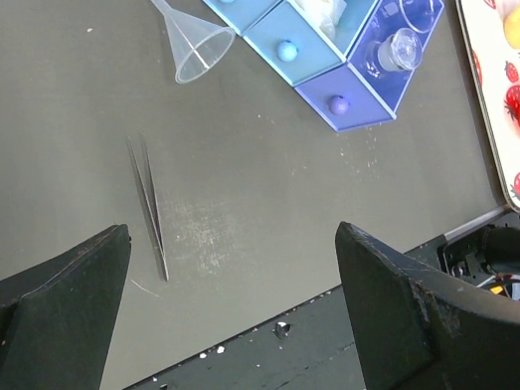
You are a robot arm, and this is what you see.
How far in front of the end effector tip, along its axis, is the funnel? Answer in inches.
approx. 9.2 inches
Is the funnel on the gripper's right or left side?
left
